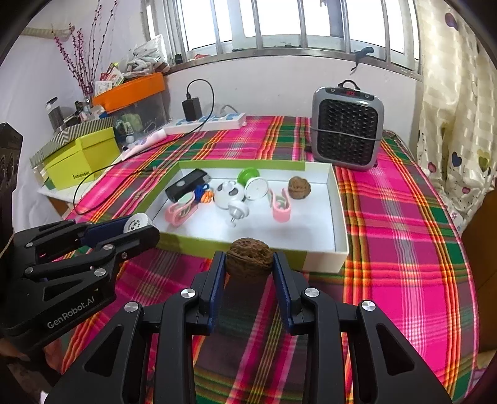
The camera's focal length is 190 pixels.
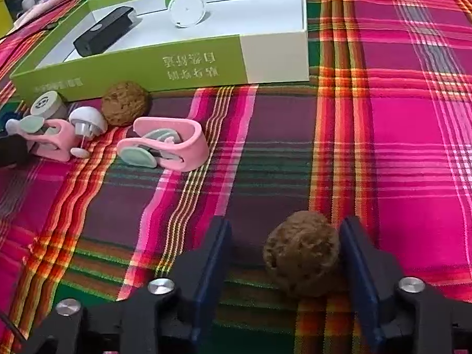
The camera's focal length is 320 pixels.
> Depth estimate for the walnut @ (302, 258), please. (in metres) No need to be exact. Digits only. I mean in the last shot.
0.10
